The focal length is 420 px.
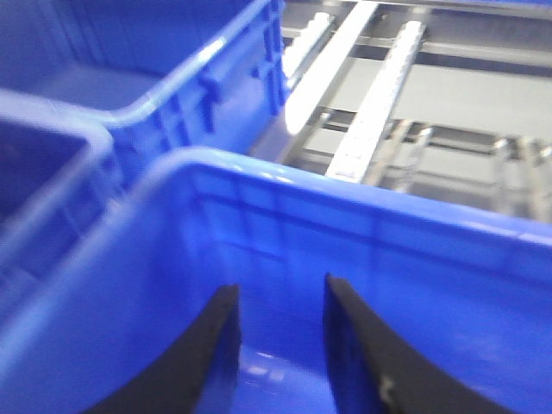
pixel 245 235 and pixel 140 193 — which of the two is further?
pixel 245 235

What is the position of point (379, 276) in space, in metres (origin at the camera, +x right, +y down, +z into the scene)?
(0.069, 0.052, 0.279)

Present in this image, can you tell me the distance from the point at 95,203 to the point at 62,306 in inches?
3.84

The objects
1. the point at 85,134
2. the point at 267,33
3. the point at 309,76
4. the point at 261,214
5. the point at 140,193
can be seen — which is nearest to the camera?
the point at 140,193

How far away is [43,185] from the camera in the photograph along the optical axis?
393 millimetres

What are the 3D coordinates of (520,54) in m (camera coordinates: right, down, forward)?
(0.445, -0.257, 0.772)

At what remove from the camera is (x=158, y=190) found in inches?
10.64

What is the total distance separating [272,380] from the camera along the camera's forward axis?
1.086 feet

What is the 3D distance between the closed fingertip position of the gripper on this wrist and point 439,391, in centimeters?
5.6

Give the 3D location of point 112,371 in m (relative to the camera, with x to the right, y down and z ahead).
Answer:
(-0.100, 0.109, 0.268)

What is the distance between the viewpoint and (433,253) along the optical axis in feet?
0.800

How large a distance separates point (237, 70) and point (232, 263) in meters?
0.203

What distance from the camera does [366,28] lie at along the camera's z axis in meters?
0.819

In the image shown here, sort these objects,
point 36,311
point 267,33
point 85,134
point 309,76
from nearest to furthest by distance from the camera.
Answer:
point 36,311 → point 85,134 → point 267,33 → point 309,76

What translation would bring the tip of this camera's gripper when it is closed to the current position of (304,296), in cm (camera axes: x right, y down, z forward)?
(2.2, 4.6, 21.9)

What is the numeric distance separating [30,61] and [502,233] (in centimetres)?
73.1

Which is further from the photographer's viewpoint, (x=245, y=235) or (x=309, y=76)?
(x=309, y=76)

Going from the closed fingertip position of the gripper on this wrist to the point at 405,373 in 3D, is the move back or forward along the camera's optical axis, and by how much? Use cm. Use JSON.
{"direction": "back", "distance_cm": 4.5}

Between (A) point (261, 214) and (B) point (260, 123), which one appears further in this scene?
(B) point (260, 123)

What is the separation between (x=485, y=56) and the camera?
780 mm

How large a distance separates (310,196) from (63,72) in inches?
25.07

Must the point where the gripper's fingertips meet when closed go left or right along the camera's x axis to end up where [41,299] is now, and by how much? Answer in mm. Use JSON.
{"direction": "left", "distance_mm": 122}

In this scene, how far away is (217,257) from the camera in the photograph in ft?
1.131

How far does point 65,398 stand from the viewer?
0.237 metres

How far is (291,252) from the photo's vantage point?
30.2 cm

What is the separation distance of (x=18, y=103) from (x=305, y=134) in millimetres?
324

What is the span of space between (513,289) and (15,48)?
2.412ft
